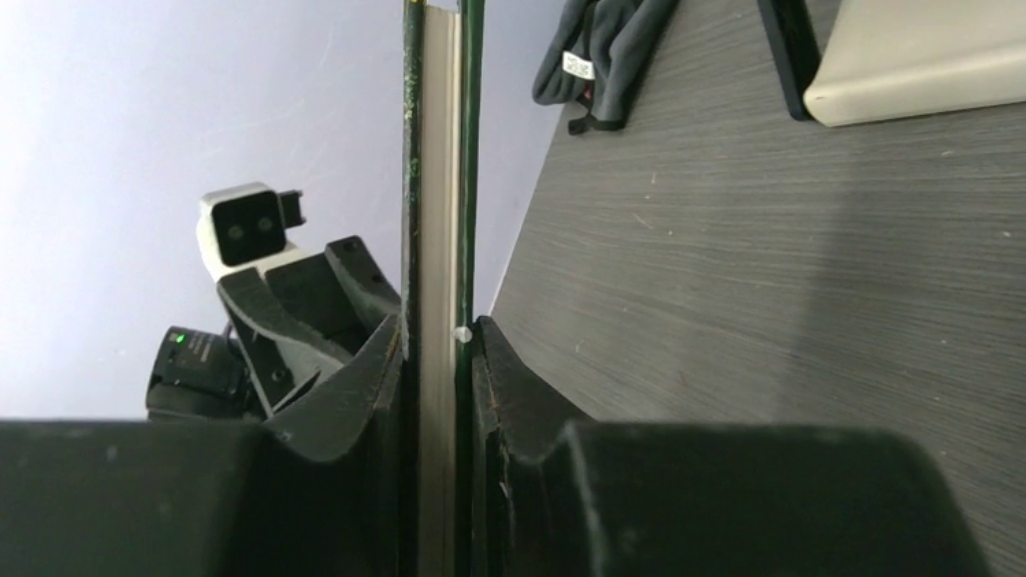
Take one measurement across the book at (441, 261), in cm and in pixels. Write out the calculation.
Physical size ≈ 1.4 cm
Edges: (402, 260), (474, 262)
Size in pixels = sqrt((474 - 402)^2 + (262 - 260)^2) = 72 px
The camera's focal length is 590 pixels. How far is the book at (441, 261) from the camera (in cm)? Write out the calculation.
Depth = focal length * physical size / size in pixels = 590 * 1.4 / 72 = 11.5 cm
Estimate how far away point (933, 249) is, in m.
0.280
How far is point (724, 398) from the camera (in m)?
0.367
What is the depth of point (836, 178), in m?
0.343
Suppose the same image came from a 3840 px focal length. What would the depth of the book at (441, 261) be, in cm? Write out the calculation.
Depth = focal length * physical size / size in pixels = 3840 * 1.4 / 72 = 74.7 cm
